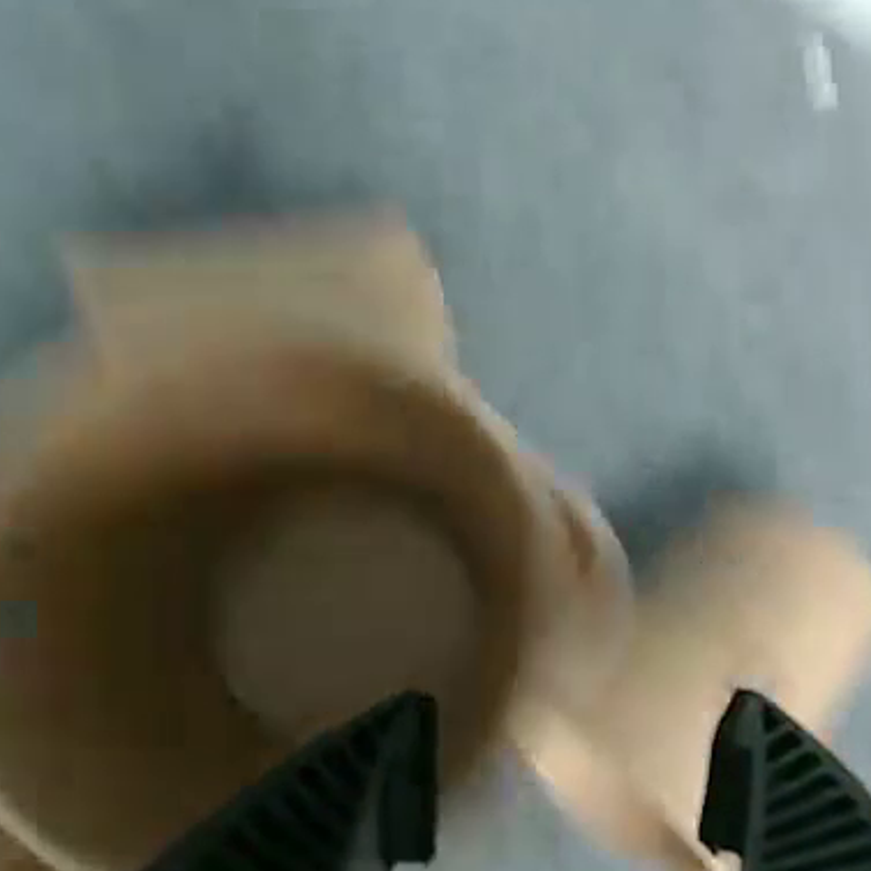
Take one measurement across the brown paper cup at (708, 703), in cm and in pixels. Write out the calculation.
True size ≈ 10.9 cm
Edge pixels: (594, 833), (849, 544)
Size in the image = √((849 − 594)² + (833 − 544)²) = 385 px
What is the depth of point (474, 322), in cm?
34.3
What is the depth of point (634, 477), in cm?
33.2
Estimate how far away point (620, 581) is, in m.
0.322
